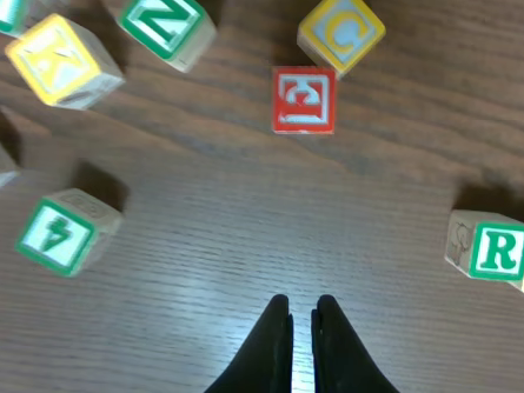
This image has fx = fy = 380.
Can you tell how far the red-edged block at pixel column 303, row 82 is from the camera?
Roughly 17.8cm.
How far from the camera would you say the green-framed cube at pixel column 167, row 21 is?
Its depth is about 17.1cm.
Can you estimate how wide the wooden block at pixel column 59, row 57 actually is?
About 3.7cm, judging by the image.
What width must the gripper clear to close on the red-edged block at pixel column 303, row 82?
Looks like 2.9cm.
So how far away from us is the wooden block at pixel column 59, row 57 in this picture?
About 17.0cm from the camera.
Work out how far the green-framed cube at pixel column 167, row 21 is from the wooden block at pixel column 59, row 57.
approx 5.1cm
